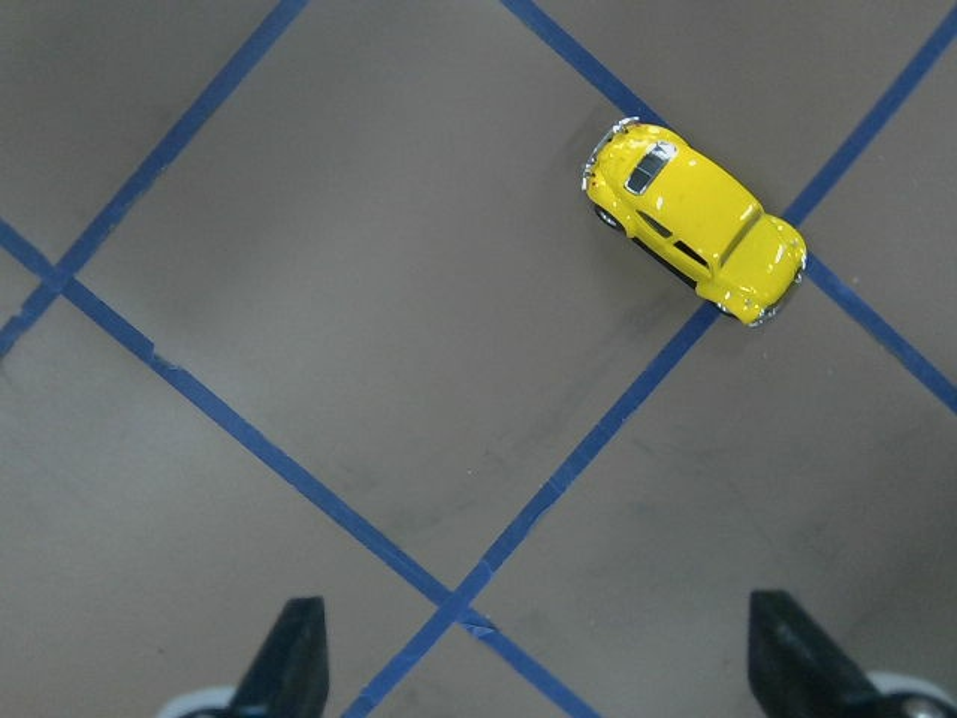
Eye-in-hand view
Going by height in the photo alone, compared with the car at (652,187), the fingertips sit lower.
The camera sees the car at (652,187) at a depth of 11.7in.
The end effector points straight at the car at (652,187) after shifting 2.4in to the right and 4.7in up.
